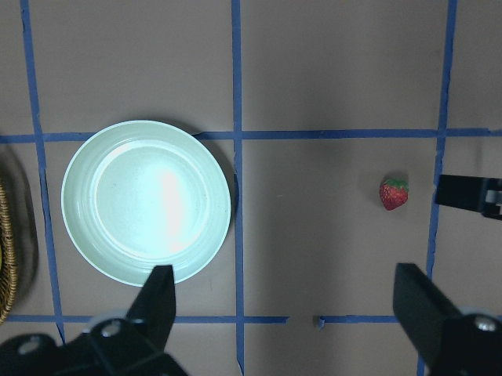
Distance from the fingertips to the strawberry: 291 mm.
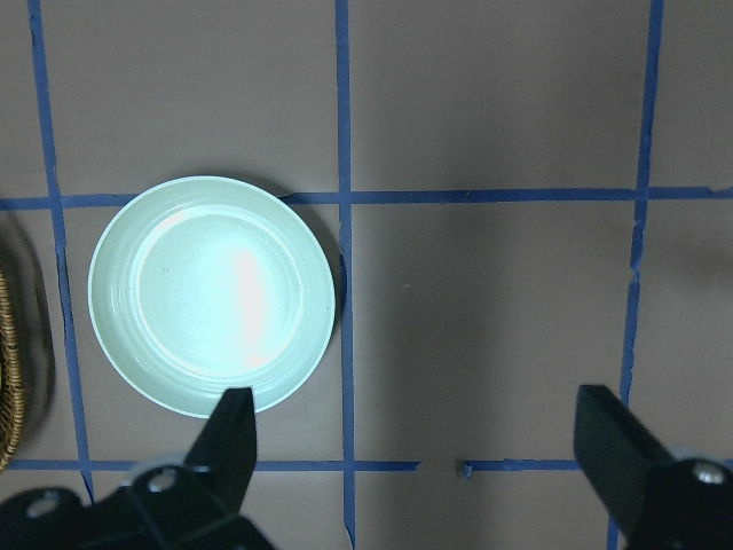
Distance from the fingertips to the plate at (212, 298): 321 mm.
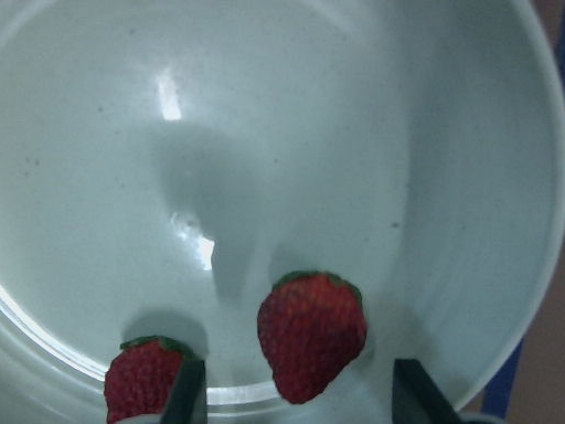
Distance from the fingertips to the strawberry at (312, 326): 20 mm.
